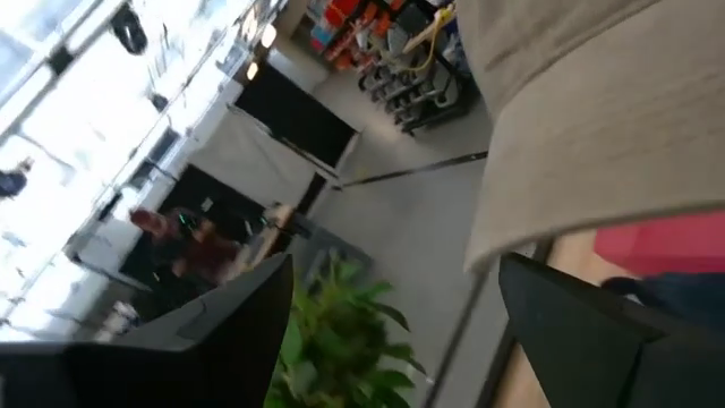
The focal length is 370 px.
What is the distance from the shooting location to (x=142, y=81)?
4.109 meters

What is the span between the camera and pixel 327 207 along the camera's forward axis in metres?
4.953

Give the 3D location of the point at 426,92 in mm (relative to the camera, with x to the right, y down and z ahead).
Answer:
(531, -1003, 3196)

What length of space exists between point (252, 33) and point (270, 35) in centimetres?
25.2

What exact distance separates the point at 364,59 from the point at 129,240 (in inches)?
112.46

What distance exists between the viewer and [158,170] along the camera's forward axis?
4.058 meters

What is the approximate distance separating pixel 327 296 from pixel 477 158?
99.95 inches

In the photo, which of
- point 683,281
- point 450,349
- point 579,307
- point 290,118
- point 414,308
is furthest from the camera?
point 290,118

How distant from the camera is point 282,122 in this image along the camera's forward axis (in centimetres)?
480.6

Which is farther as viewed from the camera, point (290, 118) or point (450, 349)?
point (290, 118)

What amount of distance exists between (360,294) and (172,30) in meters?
5.035

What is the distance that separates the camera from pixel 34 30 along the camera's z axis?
9.363 feet

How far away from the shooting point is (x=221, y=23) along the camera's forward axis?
179.09 inches

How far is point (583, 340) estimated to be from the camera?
72 mm

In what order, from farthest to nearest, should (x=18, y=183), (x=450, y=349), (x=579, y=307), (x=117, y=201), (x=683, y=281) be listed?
(x=117, y=201) → (x=18, y=183) → (x=450, y=349) → (x=683, y=281) → (x=579, y=307)

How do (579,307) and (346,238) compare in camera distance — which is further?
(346,238)

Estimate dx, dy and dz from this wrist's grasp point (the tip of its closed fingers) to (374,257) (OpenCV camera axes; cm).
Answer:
(6.5, 40.9, 301.1)

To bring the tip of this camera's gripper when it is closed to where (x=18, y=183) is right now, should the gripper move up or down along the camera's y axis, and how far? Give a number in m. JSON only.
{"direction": "up", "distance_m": 0.218}

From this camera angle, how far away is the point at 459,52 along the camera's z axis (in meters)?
3.429

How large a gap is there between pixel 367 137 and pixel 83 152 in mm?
3321

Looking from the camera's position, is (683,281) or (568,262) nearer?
(683,281)

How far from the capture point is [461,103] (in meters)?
3.242

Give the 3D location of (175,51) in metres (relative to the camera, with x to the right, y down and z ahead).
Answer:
(-2.252, -1.841, 4.297)

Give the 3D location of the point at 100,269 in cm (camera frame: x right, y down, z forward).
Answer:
(-248.1, 57.8, 339.6)

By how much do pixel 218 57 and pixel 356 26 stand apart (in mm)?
2469

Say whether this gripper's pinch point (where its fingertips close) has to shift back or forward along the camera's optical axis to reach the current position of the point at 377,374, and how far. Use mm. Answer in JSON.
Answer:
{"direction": "forward", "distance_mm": 192}

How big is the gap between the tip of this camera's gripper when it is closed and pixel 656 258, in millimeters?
462
